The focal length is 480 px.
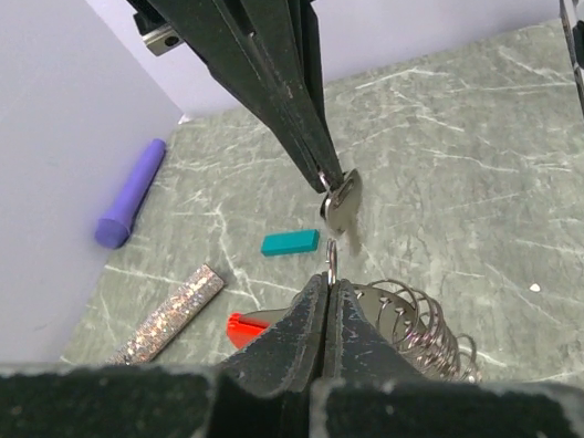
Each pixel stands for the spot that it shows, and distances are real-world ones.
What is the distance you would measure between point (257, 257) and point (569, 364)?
1.279 ft

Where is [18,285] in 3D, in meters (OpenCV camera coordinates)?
(-0.364, 0.091, 0.686)

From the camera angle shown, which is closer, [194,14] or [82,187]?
[194,14]

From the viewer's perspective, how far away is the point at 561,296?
406 mm

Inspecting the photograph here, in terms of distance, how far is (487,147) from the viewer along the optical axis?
55.4cm

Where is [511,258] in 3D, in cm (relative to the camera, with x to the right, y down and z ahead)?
(22.0, 3.9, 45.3)

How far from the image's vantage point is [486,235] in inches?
19.06

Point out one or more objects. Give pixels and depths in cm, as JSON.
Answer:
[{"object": "key", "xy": [341, 205], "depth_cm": 18.6}, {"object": "tabletop", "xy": [504, 129], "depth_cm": 55.9}]

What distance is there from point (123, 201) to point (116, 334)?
0.235m

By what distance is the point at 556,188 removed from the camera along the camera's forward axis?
0.474 m

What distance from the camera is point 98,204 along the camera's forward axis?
814 millimetres

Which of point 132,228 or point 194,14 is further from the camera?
point 132,228

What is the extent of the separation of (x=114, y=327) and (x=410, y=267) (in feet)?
1.400

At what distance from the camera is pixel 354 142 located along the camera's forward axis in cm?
68.3

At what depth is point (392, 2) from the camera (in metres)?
0.715

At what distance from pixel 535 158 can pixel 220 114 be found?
1.930 feet

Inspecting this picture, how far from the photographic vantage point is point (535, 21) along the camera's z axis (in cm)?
68.6
